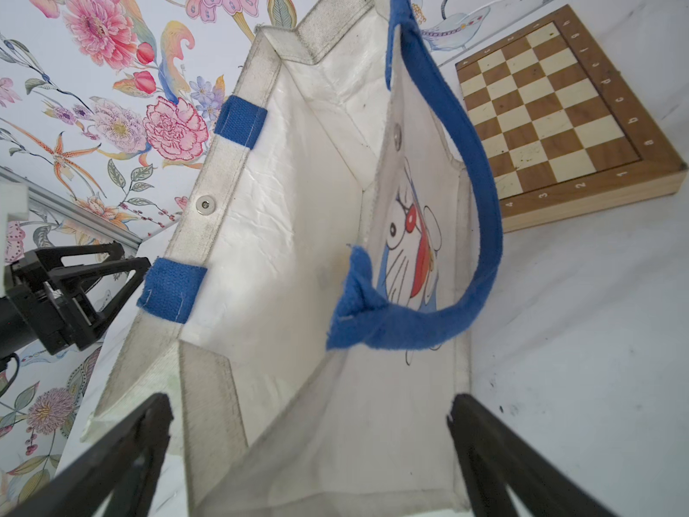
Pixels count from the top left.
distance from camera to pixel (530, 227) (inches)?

Approximately 12.1 in.

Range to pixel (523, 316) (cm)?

Approximately 28.0 cm.

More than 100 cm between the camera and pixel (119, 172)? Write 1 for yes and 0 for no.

0

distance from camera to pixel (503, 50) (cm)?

Approximately 37.3 cm.

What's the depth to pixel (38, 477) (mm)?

Approximately 554 mm.

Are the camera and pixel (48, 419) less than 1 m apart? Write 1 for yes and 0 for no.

1

